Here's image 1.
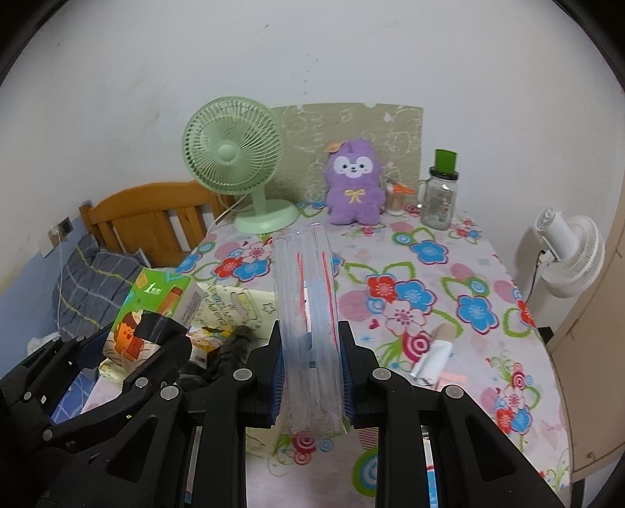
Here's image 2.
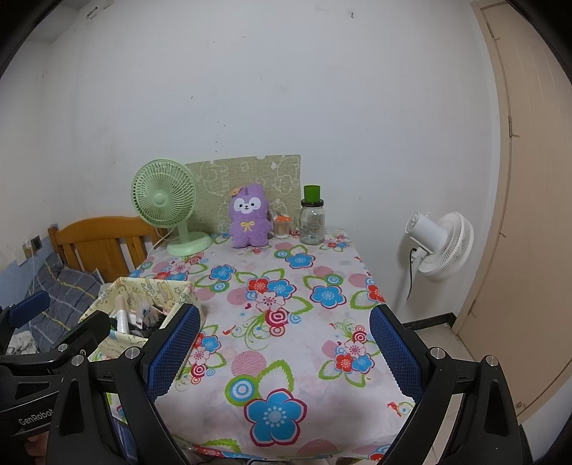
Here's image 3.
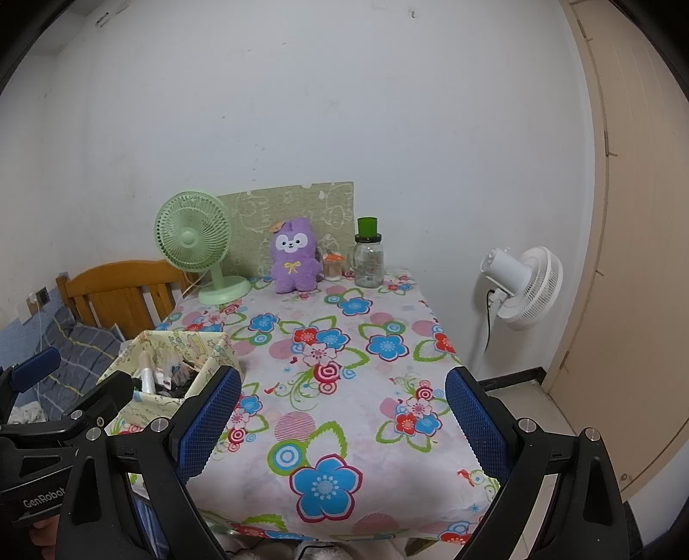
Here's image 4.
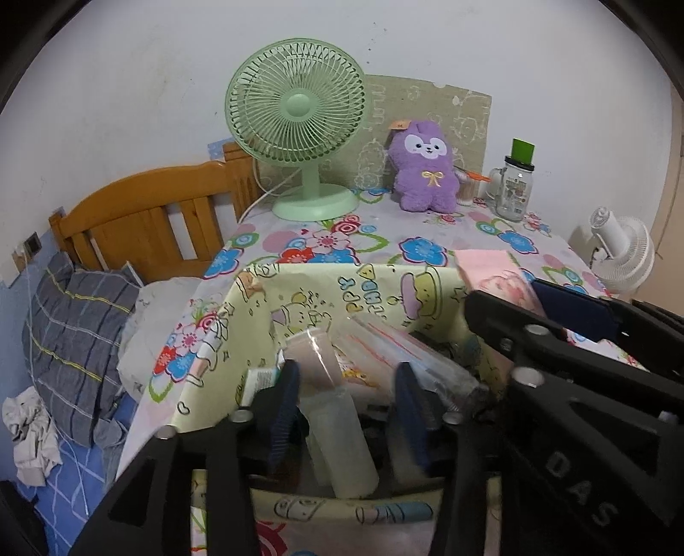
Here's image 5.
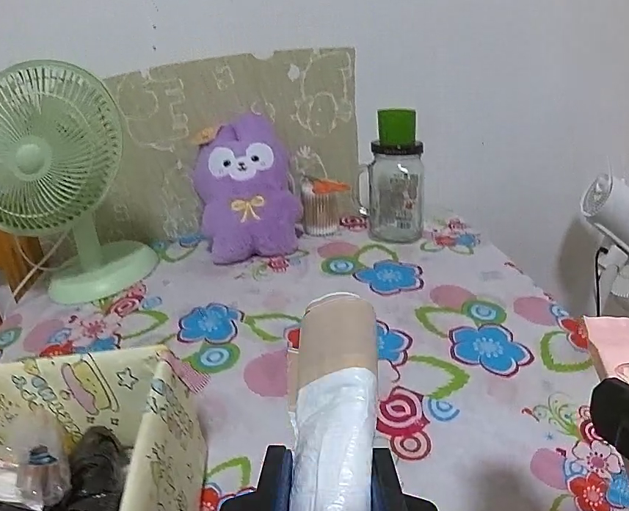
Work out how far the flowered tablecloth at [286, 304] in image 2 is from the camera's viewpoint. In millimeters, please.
~457 mm

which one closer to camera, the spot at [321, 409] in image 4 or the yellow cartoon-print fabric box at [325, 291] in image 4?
the spot at [321, 409] in image 4

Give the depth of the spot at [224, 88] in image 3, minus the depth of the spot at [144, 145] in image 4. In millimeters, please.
115 mm

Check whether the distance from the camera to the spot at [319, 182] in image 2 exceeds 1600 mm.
nope

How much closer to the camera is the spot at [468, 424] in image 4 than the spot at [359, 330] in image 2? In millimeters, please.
304 mm

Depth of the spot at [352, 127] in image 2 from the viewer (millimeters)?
~682 mm

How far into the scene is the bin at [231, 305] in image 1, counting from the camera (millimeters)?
~272 mm

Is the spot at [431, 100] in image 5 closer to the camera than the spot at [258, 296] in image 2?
nope

